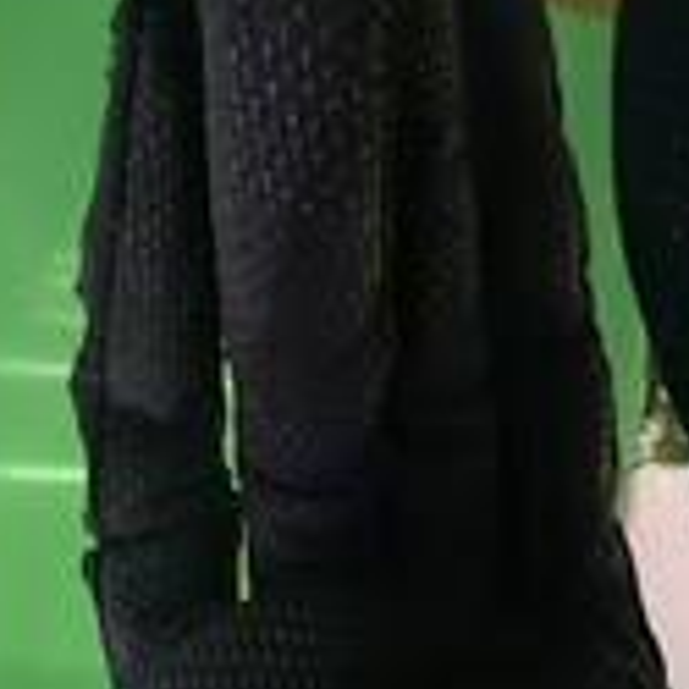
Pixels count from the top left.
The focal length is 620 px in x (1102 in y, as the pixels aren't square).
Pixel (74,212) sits 113.3 centimeters from the camera.
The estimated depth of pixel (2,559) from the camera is 116.6 centimeters.
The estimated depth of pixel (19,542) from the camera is 116.7 centimeters.
